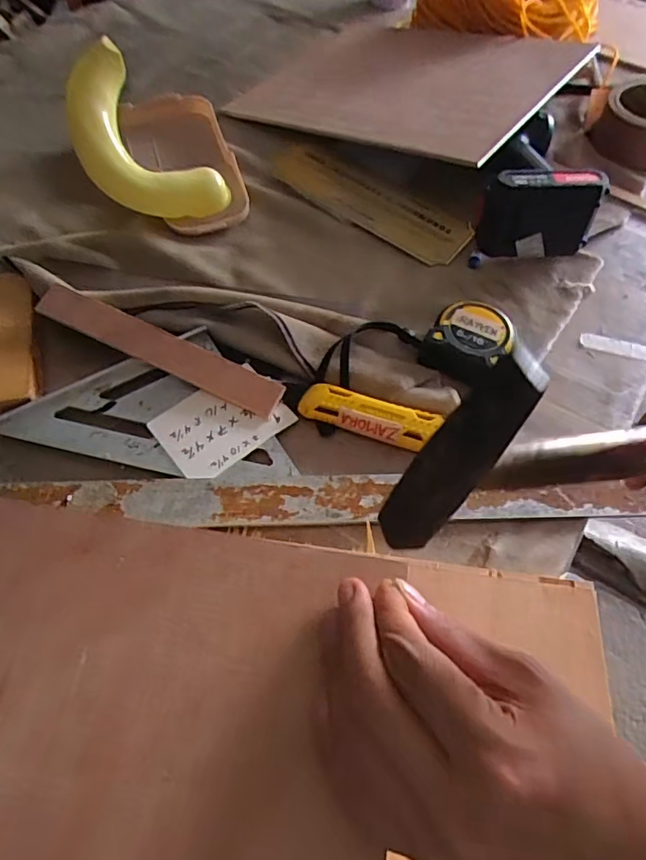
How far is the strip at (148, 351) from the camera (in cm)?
44.5
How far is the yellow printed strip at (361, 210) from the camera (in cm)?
59.0
